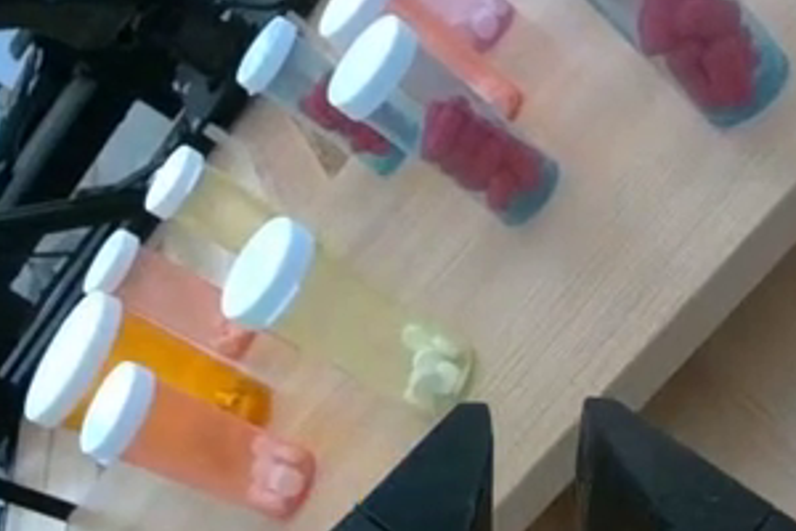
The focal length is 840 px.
To turn away from the small red-filled bottle at (x=157, y=431), should the wrist camera pan right or left?
Answer: Right.
Which half of the photo could you skip when looking for the small red-filled bottle at (x=157, y=431), left or right?
Answer: Right.
